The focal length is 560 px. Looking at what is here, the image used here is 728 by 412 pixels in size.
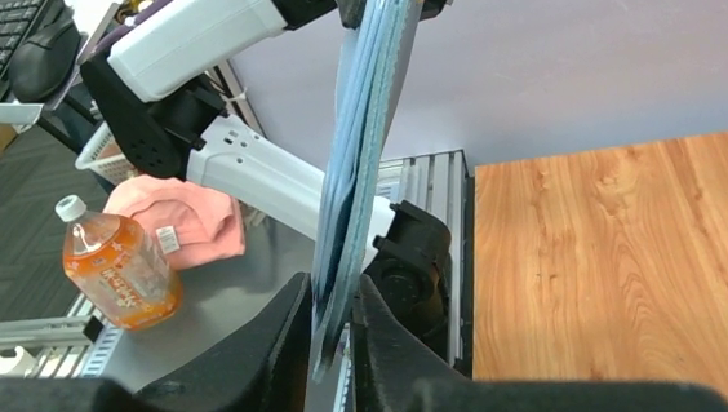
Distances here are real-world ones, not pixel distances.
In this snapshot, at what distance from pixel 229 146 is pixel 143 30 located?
12.2 centimetres

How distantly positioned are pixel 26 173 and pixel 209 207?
3.054m

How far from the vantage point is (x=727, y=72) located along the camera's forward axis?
0.691 metres

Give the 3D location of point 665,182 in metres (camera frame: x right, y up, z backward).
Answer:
(0.361, 0.028, -0.669)

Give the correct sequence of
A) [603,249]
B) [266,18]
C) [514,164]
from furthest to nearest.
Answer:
[514,164] > [603,249] > [266,18]

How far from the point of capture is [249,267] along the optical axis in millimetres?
768

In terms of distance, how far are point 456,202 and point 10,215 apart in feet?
9.591

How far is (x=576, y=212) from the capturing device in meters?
0.675

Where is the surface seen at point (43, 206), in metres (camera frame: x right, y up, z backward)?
(-1.681, 0.000, -2.860)

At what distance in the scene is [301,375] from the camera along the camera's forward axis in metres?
0.116

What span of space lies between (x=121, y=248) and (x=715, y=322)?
0.642 m

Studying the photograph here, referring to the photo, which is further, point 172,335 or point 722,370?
point 172,335

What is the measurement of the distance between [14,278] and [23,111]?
7.499 ft

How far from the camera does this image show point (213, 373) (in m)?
0.081

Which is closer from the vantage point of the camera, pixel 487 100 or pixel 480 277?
pixel 480 277

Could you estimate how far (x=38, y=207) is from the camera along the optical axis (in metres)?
2.857

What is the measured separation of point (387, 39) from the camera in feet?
0.394

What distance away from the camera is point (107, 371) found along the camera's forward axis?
0.699 m

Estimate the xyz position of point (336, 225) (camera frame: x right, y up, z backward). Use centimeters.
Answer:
(-0.6, -0.4, -12.4)

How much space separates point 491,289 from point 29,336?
2.105 ft

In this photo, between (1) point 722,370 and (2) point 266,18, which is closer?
(2) point 266,18

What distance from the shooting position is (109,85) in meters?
0.456

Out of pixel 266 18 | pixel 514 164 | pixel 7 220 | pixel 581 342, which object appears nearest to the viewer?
pixel 266 18
